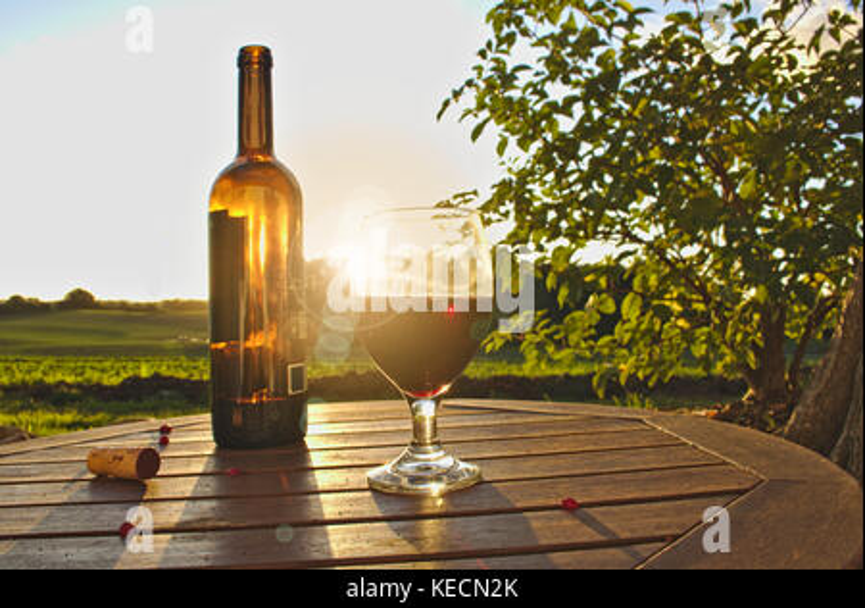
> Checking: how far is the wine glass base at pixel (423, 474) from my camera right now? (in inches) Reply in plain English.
Maybe 23.7 in.
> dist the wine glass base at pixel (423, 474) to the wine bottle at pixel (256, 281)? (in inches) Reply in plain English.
It's about 8.1 in.
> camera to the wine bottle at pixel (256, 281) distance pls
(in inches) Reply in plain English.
The camera is 28.1 in from the wine bottle at pixel (256, 281).
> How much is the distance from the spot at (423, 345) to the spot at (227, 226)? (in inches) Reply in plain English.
I'd say 7.5 in.
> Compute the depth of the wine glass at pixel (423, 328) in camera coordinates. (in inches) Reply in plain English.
The camera is 24.6 in from the wine glass at pixel (423, 328).
